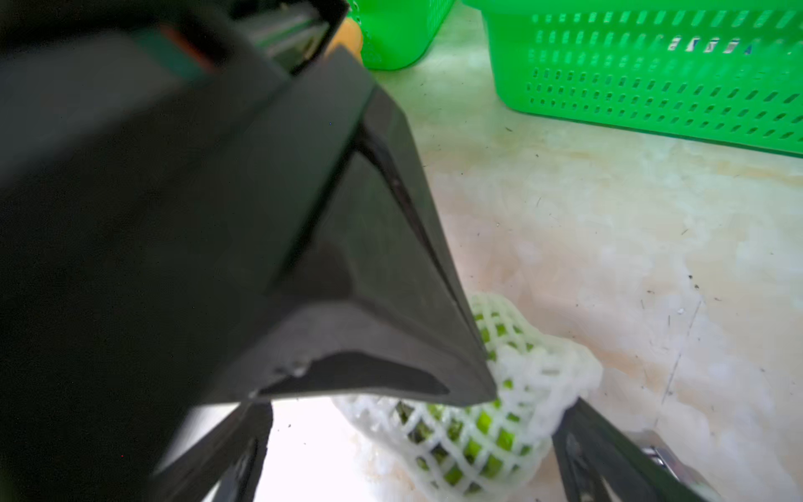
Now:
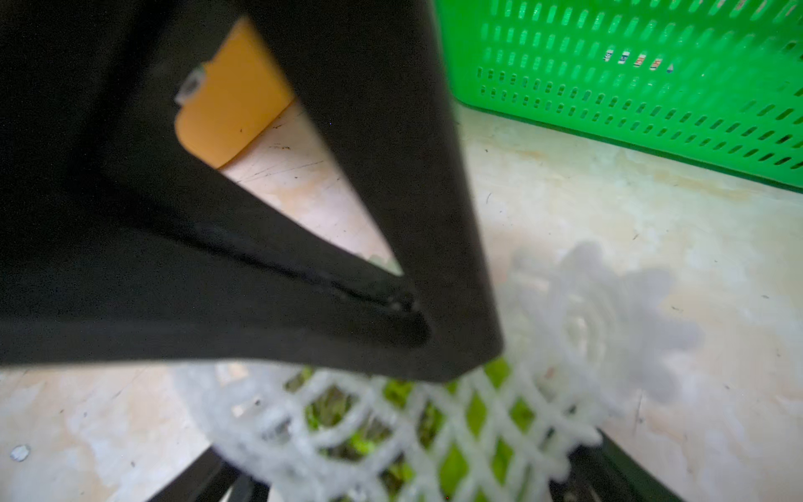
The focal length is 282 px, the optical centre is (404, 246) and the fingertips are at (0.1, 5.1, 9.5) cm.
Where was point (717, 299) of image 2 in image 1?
[766, 290]
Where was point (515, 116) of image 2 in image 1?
[565, 118]
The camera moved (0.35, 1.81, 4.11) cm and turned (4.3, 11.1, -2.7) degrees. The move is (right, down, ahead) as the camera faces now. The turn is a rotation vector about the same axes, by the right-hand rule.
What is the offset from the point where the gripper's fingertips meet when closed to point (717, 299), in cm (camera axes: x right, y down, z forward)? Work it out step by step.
Same point in image 1: (766, 290)
Lens distortion: small
Without the rotation = (766, 290) rotated by (-4.3, -11.1, 2.7) degrees = (650, 315)
Parallax in x = 650 - 717 = -67 px
Pixels from centre = 650 - 404 = 246 px
Depth = (focal length · move right - pixels from centre · move ahead) / parallax = (282 · 0.35 - 246 · 4.11) / (-67) = (98.7 - 1011.06) / (-67) = -912.36 / (-67) = 13.6 cm
Right of the camera ≈ 15.2 cm
Down from the camera ≈ 2.4 cm
Offset = (right, down, depth) - fingertips = (15.2, 2.4, 13.6) - (0.1, 5.1, 9.5) = (15.1, -2.7, 4.1) cm
Between the fingers? no
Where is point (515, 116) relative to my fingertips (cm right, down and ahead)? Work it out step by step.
Same point in image 1: (565, 118)
Lens distortion: small
Without the rotation = (565, 118) rotated by (-4.3, -11.1, 2.7) degrees = (500, 158)
Parallax in y = 158 - 116 = 42 px
Pixels from centre = 158 - 246 = -88 px
Depth = (focal length · move down - pixels from centre · move ahead) / parallax = (282 · 1.81 - (-88) · 4.11) / 42 = (510.42 - (-361.68)) / 42 = 872.1 / 42 = 20.8 cm
Right of the camera ≈ 8.2 cm
Down from the camera ≈ -8.9 cm
Offset = (right, down, depth) - fingertips = (8.2, -8.9, 20.8) - (0.1, 5.1, 9.5) = (8.1, -14.0, 11.3) cm
Between the fingers? no
